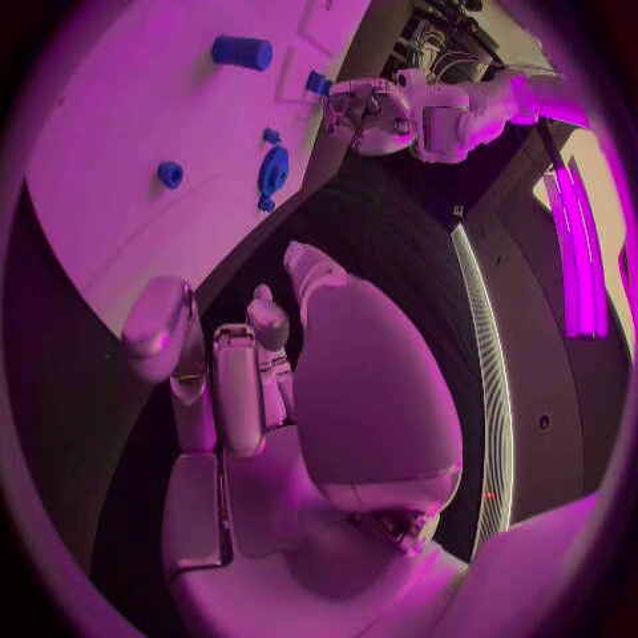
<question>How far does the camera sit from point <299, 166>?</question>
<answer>30.0 cm</answer>
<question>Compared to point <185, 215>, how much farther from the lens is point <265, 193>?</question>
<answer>10.1 cm</answer>
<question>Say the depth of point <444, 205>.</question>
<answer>200.2 cm</answer>
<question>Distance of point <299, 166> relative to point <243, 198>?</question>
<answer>16.4 cm</answer>
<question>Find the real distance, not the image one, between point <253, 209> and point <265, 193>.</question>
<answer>2.7 cm</answer>
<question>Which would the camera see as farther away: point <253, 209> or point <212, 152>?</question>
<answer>point <253, 209></answer>
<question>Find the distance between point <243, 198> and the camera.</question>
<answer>19.8 cm</answer>
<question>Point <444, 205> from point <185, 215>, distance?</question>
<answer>302.5 cm</answer>
